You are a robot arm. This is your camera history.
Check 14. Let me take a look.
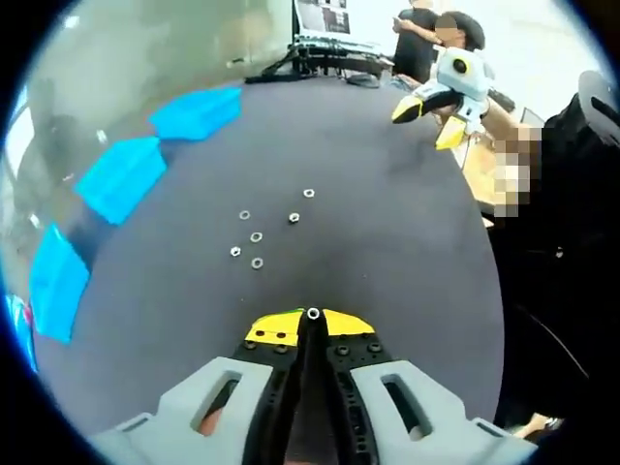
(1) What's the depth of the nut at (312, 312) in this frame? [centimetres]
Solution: 12.7 cm
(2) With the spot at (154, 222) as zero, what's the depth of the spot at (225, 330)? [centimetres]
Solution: -5.4 cm
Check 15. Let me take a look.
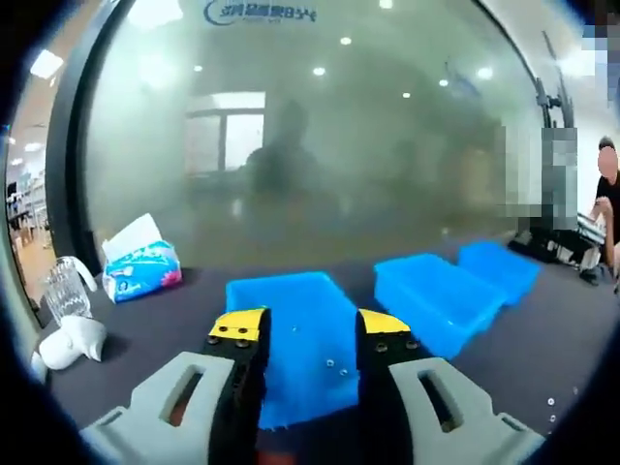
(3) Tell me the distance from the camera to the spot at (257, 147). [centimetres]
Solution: 32.2 cm
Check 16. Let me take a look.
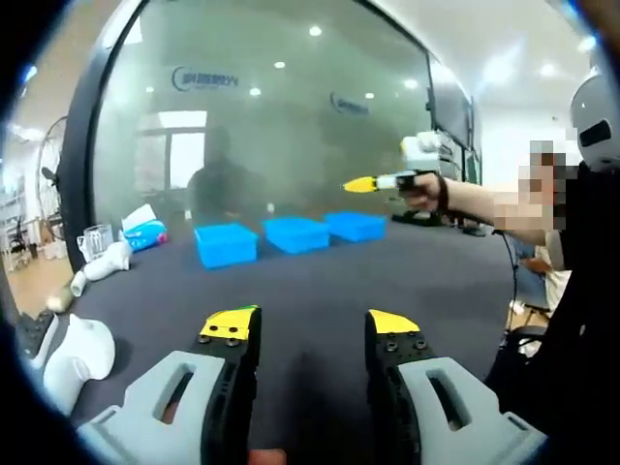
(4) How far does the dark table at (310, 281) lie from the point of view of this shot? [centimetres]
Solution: 32.5 cm
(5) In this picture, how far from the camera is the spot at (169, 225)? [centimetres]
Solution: 52.6 cm
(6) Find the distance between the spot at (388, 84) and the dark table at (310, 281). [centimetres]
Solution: 118.6 cm
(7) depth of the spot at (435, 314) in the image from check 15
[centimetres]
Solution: 16.5 cm
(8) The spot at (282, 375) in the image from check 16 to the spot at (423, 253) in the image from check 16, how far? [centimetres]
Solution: 42.3 cm
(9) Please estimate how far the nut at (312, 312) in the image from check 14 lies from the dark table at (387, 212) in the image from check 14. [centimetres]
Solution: 11.8 cm
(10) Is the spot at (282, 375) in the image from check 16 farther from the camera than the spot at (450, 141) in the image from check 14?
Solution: no
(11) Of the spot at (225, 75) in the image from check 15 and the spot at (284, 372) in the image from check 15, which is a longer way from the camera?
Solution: the spot at (225, 75) in the image from check 15
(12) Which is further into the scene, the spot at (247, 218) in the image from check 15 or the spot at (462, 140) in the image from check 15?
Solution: the spot at (462, 140) in the image from check 15
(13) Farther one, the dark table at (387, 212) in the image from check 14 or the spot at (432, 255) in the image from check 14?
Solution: the dark table at (387, 212) in the image from check 14
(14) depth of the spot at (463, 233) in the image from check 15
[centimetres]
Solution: 55.8 cm
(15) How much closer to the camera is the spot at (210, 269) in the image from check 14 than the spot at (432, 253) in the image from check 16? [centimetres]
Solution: 29.4 cm
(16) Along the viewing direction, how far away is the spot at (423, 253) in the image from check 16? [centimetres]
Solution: 44.5 cm
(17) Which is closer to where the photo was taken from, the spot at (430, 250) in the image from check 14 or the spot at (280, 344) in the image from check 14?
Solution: the spot at (280, 344) in the image from check 14
